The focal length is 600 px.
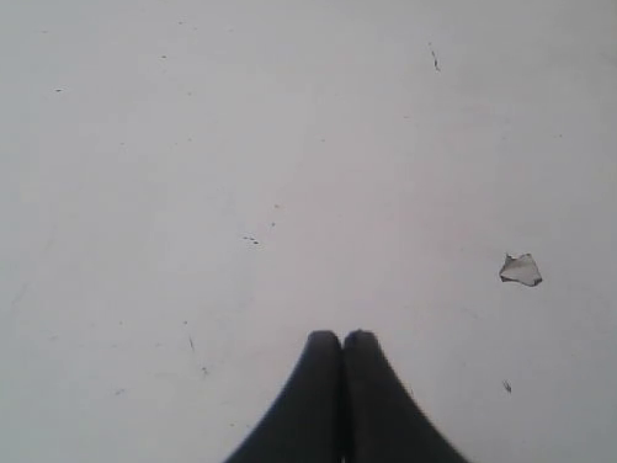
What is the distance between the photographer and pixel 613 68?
0.452m

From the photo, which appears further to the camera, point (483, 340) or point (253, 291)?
point (253, 291)

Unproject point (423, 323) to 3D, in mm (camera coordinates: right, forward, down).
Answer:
(54, 286, 43)

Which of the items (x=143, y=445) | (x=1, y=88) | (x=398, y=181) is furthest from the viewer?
(x=1, y=88)

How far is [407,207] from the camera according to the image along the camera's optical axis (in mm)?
345

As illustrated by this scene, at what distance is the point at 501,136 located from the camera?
393mm

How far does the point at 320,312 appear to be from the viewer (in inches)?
11.51

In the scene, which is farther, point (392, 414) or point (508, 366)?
point (508, 366)

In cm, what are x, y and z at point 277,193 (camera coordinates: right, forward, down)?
(-1.8, 35.6, -2.2)

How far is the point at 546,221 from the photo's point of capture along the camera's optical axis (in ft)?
1.101

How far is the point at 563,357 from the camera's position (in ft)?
0.888

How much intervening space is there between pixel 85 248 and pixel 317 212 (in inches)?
4.92

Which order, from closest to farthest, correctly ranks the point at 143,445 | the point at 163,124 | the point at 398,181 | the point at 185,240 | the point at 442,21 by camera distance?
the point at 143,445, the point at 185,240, the point at 398,181, the point at 163,124, the point at 442,21

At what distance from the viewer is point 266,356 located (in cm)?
27.6

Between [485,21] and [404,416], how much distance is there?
49.2 cm

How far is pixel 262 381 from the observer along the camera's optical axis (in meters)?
0.266

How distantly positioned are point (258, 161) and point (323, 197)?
0.053 meters

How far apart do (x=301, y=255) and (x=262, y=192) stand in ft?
0.185

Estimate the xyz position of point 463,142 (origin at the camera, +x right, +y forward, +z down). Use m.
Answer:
(0.101, 0.390, -0.058)

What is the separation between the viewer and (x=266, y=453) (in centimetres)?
7.7

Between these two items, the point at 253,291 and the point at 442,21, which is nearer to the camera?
the point at 253,291

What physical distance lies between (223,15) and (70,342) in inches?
13.47

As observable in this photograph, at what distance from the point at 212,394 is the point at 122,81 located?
0.901 ft
